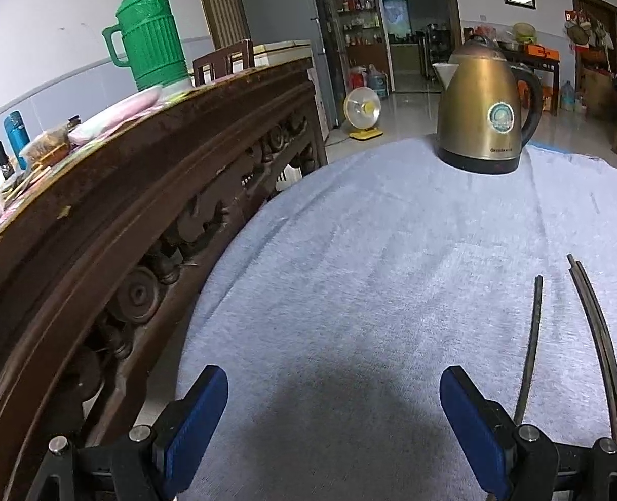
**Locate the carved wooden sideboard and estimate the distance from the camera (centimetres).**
x=128, y=182, 25.7 cm

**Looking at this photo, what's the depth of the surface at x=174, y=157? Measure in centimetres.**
31.7 cm

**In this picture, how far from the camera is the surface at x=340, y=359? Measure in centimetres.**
24.3 cm

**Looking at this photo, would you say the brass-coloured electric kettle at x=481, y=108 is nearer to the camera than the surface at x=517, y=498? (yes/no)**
no

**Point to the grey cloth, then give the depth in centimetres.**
x=382, y=253, 33.5 cm

